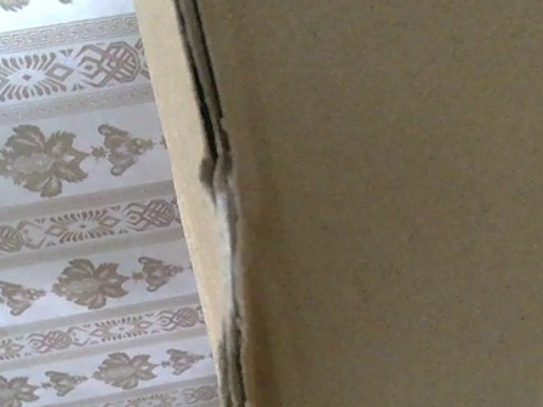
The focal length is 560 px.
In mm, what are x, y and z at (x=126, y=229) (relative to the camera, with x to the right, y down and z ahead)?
(-131, 23, 498)

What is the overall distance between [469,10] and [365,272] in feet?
0.210

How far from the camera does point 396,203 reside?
0.134 metres

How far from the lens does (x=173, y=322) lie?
582 mm

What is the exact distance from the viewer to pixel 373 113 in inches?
5.12

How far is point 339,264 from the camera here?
0.430ft

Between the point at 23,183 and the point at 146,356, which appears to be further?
the point at 146,356

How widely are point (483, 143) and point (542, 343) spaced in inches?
2.13

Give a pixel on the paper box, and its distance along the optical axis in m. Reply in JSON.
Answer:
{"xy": [433, 183], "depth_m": 0.136}

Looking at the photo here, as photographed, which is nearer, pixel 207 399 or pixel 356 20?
pixel 356 20

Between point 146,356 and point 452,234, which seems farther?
point 146,356

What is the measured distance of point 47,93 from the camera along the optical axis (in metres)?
0.411

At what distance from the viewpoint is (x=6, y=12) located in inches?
14.65

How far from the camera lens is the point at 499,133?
0.137 m

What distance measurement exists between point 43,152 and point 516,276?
0.387 metres

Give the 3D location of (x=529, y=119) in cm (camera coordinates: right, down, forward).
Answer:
(6.2, -2.0, 13.8)

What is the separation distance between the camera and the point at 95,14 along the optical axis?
0.384 meters

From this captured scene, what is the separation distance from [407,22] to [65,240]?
43.1 cm
